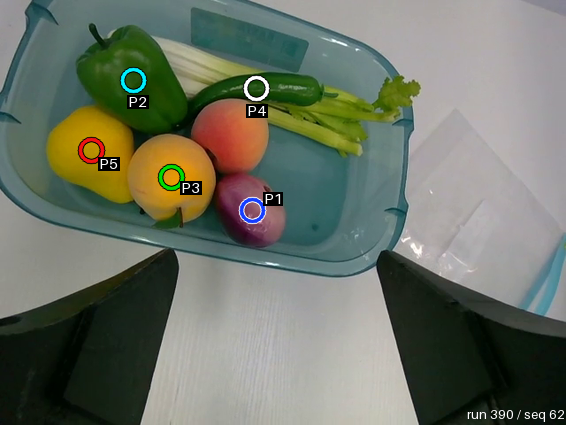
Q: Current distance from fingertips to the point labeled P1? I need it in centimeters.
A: About 16.6 centimetres.
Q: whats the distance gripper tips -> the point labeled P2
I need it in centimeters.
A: My estimate: 22.2 centimetres.
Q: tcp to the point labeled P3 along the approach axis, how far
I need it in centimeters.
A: About 12.9 centimetres, forward only.
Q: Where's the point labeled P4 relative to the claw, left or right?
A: My answer: left.
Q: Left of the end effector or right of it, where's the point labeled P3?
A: It's left for the point labeled P3.
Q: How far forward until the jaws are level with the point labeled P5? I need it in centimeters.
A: Around 14.9 centimetres to go.
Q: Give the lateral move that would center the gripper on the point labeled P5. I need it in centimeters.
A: Approximately 16.4 centimetres to the left.
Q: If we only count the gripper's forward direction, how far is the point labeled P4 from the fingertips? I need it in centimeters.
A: About 24.6 centimetres, forward only.
